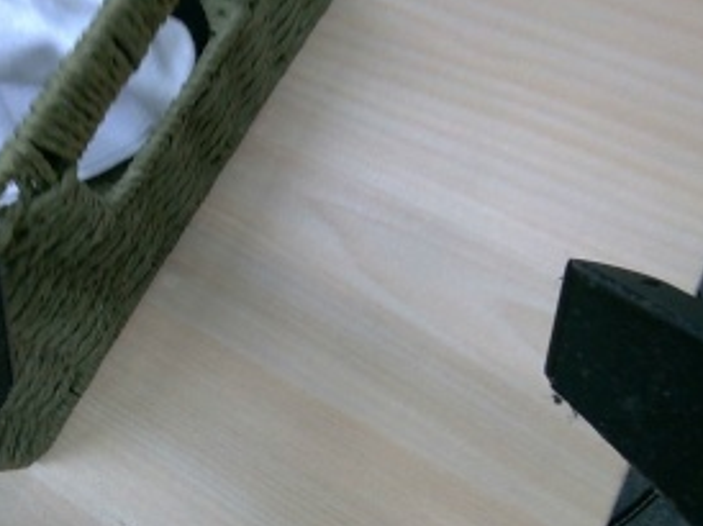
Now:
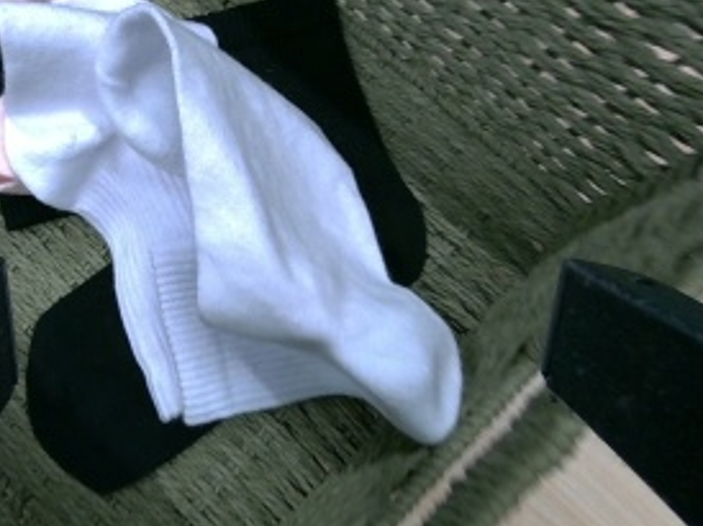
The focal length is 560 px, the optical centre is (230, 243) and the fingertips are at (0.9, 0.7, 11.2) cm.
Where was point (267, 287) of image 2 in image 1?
out of view
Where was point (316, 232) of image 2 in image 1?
out of view
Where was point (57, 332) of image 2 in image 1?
out of view
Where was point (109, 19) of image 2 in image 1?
out of view
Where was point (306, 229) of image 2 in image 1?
out of view
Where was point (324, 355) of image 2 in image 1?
[53, 52]
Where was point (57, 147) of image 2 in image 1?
out of view
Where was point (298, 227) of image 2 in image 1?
out of view
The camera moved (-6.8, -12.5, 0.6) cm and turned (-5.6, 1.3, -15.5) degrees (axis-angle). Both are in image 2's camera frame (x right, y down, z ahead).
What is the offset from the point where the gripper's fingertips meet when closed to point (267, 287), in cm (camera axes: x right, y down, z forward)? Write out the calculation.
Same point in image 1: out of view, so can't triangulate
Estimated depth ≈ 16.1 cm
Right of the camera = (x - centre x) · depth / focal length = (267 - 230) · 16.1 / 560 = 1.1 cm
Down from the camera = (y - centre y) · depth / focal length = (287 - 243) · 16.1 / 560 = 1.3 cm
From the fingertips = (right, down, depth) - fingertips = (1.1, 1.3, 16.1) - (0.9, 0.7, 11.2) = (0.2, 0.6, 4.9) cm
Is that point where the fingertips would close? no
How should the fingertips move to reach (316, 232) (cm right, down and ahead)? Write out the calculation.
Same point in image 1: out of view, so can't triangulate
Estimated depth ≈ 18.4 cm
Right of the camera = (x - centre x) · depth / focal length = (316 - 230) · 18.4 / 560 = 2.8 cm
Down from the camera = (y - centre y) · depth / focal length = (232 - 243) · 18.4 / 560 = -0.4 cm
From the fingertips = (right, down, depth) - fingertips = (2.8, -0.4, 18.4) - (0.9, 0.7, 11.2) = (1.9, -1.1, 7.2) cm
Is that point where the fingertips would close? no
